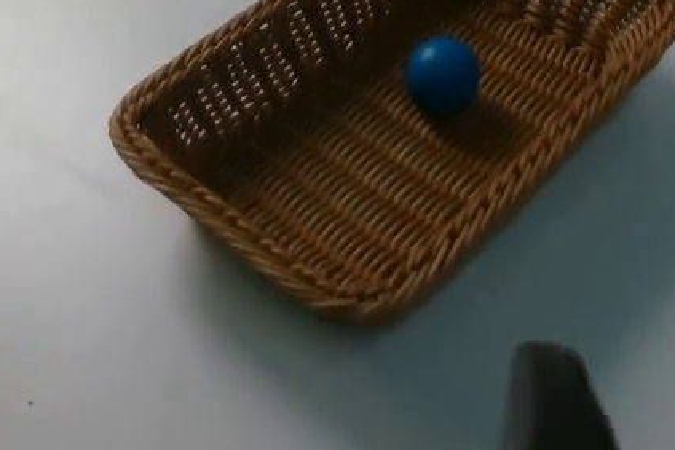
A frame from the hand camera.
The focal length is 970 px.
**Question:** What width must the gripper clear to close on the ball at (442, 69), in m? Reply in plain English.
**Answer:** The ball at (442, 69) has a width of 0.041m.

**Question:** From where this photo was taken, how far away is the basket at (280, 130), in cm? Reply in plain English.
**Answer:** From the lens, the basket at (280, 130) is about 56.8cm away.

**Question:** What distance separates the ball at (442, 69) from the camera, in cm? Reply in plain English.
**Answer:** From the lens, the ball at (442, 69) is about 54.4cm away.

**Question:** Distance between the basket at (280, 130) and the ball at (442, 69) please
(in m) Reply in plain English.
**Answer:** The direct distance between the basket at (280, 130) and the ball at (442, 69) works out to 0.102m.

